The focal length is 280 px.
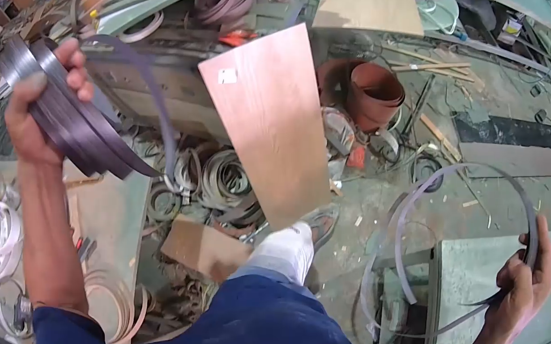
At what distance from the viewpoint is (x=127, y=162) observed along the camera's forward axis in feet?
1.12

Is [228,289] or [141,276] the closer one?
[228,289]

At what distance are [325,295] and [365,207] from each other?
1.681 ft

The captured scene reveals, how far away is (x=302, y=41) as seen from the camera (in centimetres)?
78.3

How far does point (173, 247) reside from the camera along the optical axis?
1312 millimetres

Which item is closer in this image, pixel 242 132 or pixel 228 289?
pixel 228 289

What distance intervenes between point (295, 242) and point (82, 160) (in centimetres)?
57.8

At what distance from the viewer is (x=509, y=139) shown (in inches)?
57.88

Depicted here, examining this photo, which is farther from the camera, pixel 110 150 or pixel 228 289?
pixel 228 289

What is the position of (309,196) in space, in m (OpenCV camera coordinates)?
(0.159, 0.115, 1.305)

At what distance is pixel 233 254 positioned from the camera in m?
1.23

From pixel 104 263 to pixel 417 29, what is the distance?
3.979 feet

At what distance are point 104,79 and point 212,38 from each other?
75.1 centimetres

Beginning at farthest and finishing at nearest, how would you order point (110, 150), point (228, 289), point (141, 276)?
point (141, 276) → point (228, 289) → point (110, 150)

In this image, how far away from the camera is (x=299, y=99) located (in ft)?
3.07

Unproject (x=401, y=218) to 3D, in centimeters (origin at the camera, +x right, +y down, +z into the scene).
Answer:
(35.6, 12.7, 71.1)

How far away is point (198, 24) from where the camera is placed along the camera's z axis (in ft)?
2.82

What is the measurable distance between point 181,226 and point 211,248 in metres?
0.22

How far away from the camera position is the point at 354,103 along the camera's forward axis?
155.6 centimetres

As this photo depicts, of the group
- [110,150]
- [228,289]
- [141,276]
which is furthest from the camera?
[141,276]

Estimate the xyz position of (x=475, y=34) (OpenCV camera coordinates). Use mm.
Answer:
(1730, -1165, 1682)

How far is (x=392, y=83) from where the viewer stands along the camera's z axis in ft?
4.38

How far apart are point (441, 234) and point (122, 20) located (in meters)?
1.78
